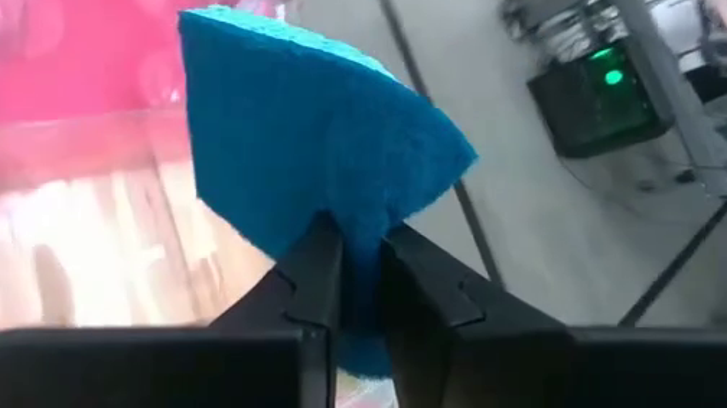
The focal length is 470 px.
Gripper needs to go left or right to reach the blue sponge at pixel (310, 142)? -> Left
